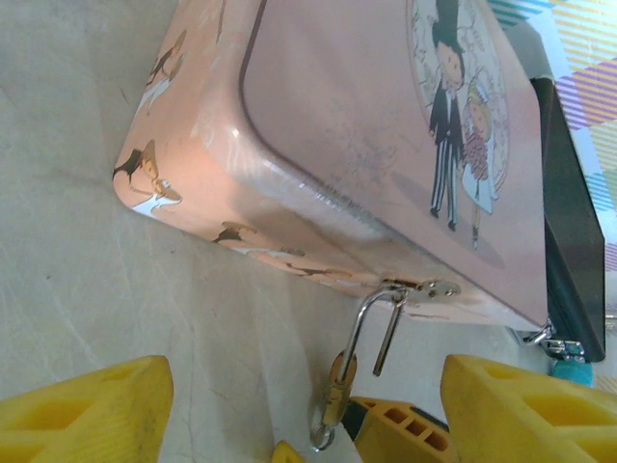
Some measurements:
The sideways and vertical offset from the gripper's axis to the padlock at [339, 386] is 1.8 centimetres to the right and 8.4 centimetres down.
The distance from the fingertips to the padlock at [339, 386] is 11.2 centimetres.
